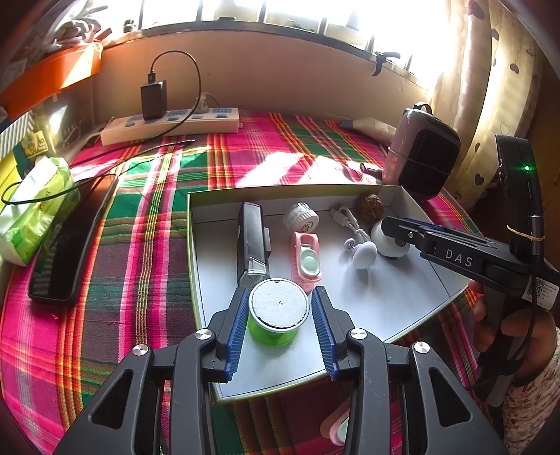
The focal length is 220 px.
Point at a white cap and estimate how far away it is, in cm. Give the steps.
Pixel: (301, 217)
Edge pixels: (289, 232), (311, 209)
Size in pixels = √((311 − 289)² + (232 − 209)²) = 32 px
Actual size ≈ 2.6 cm
Distance from the camera = focal length × actual size / size in pixels = 220 × 2.6 / 32 = 17.9 cm
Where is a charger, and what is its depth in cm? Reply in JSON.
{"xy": [154, 100], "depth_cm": 25.4}
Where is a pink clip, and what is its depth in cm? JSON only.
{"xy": [307, 261], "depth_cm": 14.9}
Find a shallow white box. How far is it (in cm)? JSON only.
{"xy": [417, 280], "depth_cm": 18.4}
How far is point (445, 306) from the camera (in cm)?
13.6
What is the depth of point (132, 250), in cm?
15.2
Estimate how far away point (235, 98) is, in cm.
40.7
